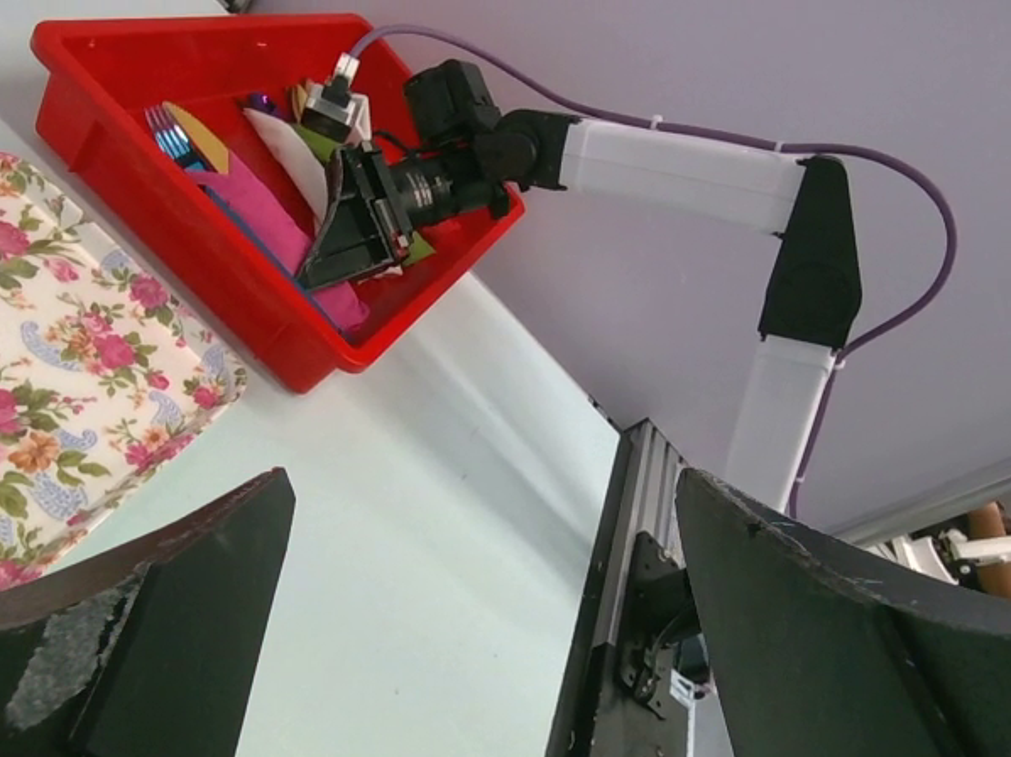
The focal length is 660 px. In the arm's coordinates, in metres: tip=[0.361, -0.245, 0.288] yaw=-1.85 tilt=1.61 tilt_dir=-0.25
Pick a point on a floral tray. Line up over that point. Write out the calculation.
Floral tray: at (83, 377)
Where the gripper would land: (92, 751)
Error right in the image ≈ -0.079 m
Error up in the image ≈ 0.189 m
Image right, in the arm's axes = (cos(yaw), sin(yaw)) = (cos(-1.85), sin(-1.85)) = (-0.276, -0.961)
Image up, in the arm's axes = (-sin(yaw), cos(yaw)) = (0.961, -0.276)
Move = error right × image right + error up × image up = -0.079 × (-0.276, -0.961) + 0.189 × (0.961, -0.276) = (0.203, 0.024) m
Target = tip + move = (0.361, -0.245) + (0.203, 0.024) = (0.564, -0.221) m
Distance to move = √(0.203² + 0.024²) = 0.204 m
Already lined up (within 0.02 m)? 0.204 ≥ 0.02, so no
